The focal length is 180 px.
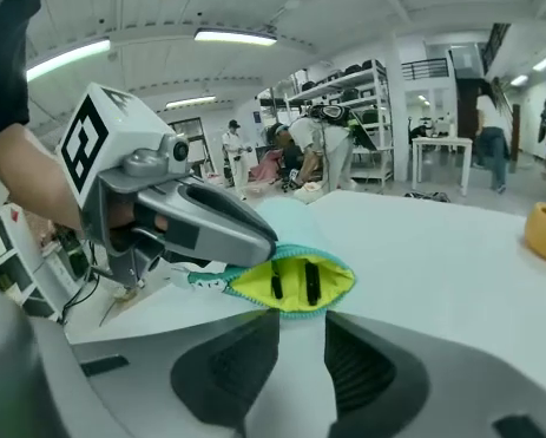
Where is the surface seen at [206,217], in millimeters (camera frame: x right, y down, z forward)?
(-44, -1, 119)

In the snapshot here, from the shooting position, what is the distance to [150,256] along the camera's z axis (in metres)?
0.141

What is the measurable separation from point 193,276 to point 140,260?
0.049 meters

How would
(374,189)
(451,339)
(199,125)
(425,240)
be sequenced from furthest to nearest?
(199,125)
(374,189)
(425,240)
(451,339)

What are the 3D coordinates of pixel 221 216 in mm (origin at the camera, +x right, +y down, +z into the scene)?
(-37, -2, 129)

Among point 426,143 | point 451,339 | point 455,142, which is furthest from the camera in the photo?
point 426,143

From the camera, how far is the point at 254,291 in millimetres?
145

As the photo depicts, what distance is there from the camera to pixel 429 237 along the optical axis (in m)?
0.206

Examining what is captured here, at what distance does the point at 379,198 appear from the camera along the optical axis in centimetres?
37.8

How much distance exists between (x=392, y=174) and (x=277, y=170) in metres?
2.248

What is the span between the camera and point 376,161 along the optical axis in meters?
2.817

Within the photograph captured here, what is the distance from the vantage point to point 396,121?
2324 mm

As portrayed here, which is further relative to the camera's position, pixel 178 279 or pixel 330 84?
pixel 330 84

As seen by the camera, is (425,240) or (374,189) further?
(374,189)

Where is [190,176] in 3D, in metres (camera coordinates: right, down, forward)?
(-0.082, -0.042, 0.172)

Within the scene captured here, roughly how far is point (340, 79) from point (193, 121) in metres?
4.455

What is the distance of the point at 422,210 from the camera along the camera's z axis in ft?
0.915

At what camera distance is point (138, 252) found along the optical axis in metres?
0.138

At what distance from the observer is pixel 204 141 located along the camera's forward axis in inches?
208.70

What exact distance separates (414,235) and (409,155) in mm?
3286

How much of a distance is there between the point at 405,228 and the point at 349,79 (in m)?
3.181

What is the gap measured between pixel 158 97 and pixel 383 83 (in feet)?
15.291

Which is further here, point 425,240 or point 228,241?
point 425,240
